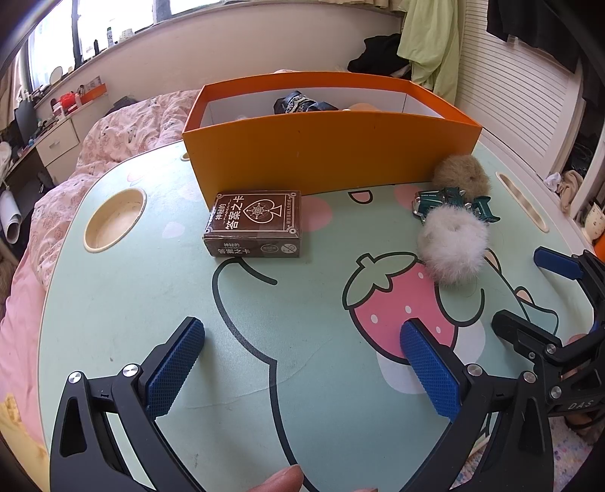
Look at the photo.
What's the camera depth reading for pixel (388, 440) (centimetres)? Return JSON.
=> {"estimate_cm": 7.8}
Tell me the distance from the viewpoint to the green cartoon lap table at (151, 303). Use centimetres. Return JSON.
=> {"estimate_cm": 11.9}
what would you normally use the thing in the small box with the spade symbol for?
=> playing card games
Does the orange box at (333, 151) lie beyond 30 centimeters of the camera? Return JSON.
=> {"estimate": false}
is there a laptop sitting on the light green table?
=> no, there's no laptop on it
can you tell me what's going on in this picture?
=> black gripper jaws with blue pads are over a pale green table with a strawberry print, which holds an orange box, a small brown box and two fluffy balls, with a pink bed behind it.
